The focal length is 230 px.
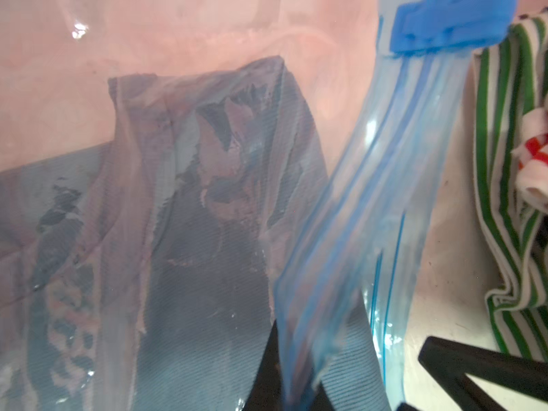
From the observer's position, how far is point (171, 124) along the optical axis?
113mm

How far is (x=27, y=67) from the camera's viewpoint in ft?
0.389

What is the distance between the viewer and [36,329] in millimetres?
105

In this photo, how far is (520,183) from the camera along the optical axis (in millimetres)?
95

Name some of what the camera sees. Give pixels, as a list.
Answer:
- zip strip (365,213)

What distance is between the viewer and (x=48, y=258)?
10.8 cm

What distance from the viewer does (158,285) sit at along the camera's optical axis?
10.9cm

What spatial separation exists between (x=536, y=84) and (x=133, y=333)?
217mm

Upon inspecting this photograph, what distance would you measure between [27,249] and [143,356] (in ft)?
0.225

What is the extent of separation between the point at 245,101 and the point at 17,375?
0.150m

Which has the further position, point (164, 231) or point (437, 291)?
point (437, 291)

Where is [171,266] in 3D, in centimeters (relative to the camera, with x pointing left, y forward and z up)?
(4.8, 11.0, -2.7)

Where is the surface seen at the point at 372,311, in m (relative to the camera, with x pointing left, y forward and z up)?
(-0.056, 0.129, -0.056)

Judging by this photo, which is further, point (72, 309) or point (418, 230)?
point (418, 230)

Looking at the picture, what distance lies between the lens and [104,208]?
0.111 metres

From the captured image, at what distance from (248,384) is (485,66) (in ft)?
0.624

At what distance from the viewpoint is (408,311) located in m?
0.131
